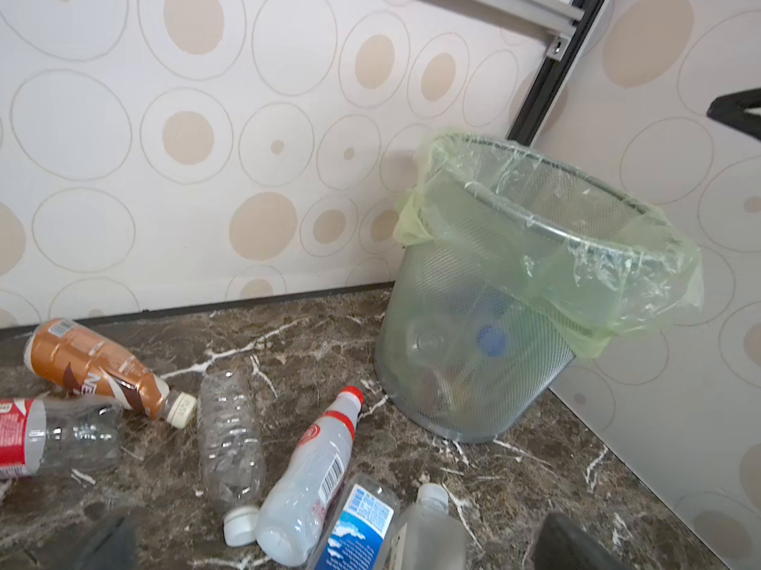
Question: From the point of view of a person staring straight into this camera, is the pale green bag at column 623, row 274 toward their right or left?
Answer: left

Question: Treating the image as a 2D array with row 0 at the bottom, is the white bottle at column 309, row 480 in a higher-numbered row than the brown bottle at column 97, row 364?
Answer: no

Question: For the part of the pale green bag at column 623, row 274 to be deleted by the crop, which half of the frame should be trimmed off, right or left?
Answer: right

Question: If you pan a magnifier downward starting at the photo's top edge, which of the yellow-capped bottle at column 9, row 440 or the blue-labelled bottle at column 347, row 549 does it pass over first?
Answer: the yellow-capped bottle

Question: Name the side of the white bottle at column 309, row 480 where the brown bottle at column 97, row 364 isn't, left or right.
Answer: right

Question: To tow the brown bottle at column 97, row 364 over to the white bottle at column 309, row 480, which way should the robot drag it, right or left?
Answer: right

